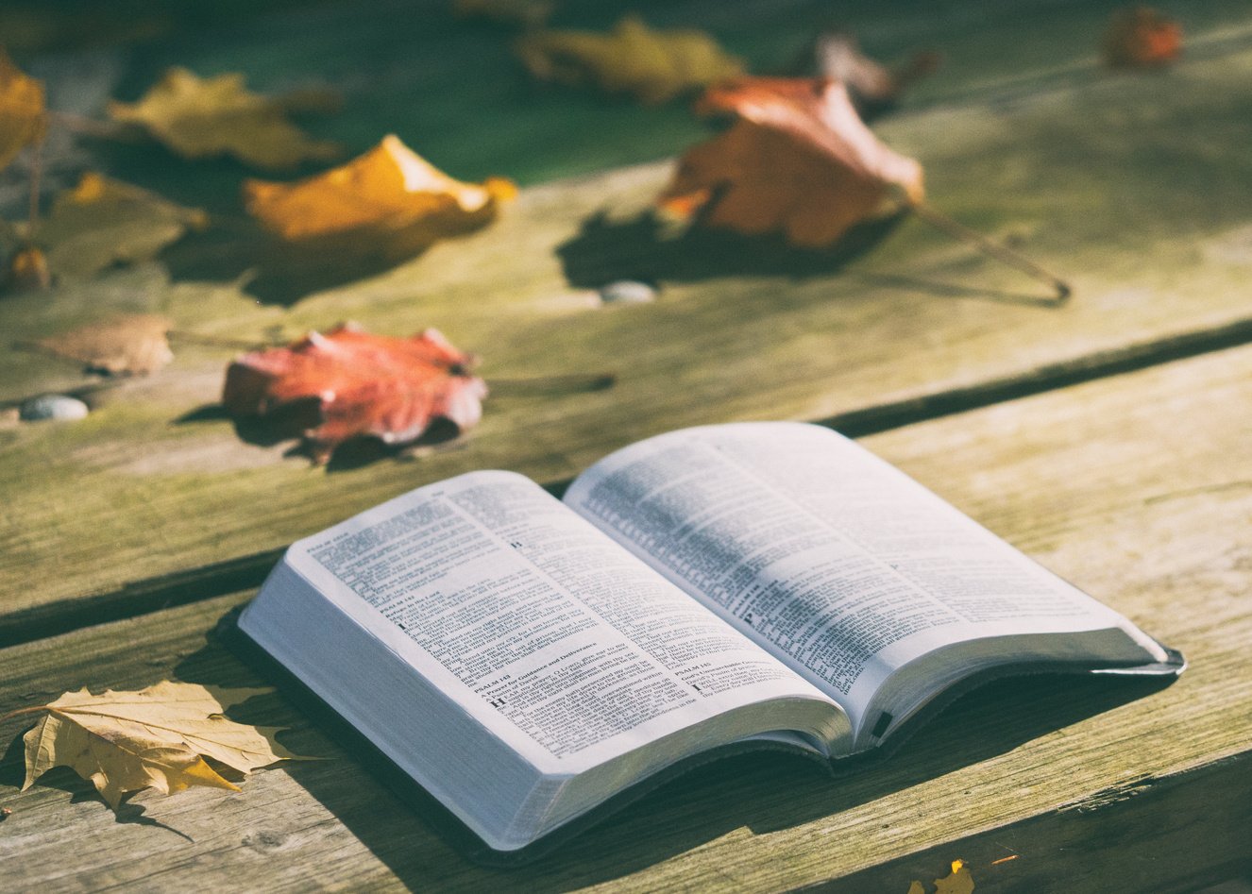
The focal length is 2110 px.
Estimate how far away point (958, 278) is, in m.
0.868
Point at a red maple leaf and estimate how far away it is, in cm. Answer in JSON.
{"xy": [360, 386], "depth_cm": 76.4}
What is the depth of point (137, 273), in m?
0.880
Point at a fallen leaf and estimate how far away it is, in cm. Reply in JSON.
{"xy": [376, 203], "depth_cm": 89.4}
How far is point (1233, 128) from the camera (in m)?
0.986
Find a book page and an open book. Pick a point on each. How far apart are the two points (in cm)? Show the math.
Book page: at (821, 549), depth ≈ 64.9 cm
Open book: at (660, 617), depth ≈ 61.4 cm
Gap in the image plane ≈ 5.3 cm
Depth gap = 64.9 − 61.4 = 3.5 cm
Total distance = √(gap in the image plane² + depth gap²) = √(5.3² + 3.5²) = 6.4 cm
